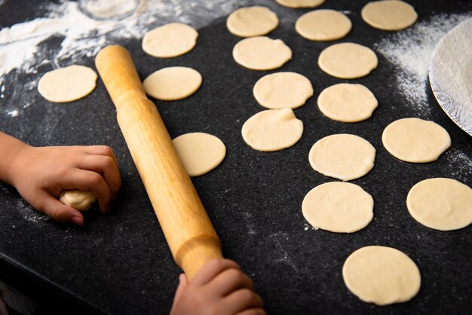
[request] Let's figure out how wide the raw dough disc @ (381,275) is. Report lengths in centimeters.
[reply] Something like 8.5 centimetres.
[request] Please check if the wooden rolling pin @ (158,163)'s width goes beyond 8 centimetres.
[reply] no
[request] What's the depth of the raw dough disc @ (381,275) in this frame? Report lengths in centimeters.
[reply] 83.4 centimetres or so.
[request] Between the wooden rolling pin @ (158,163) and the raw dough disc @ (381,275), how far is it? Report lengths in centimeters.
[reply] Estimated: 28.0 centimetres.
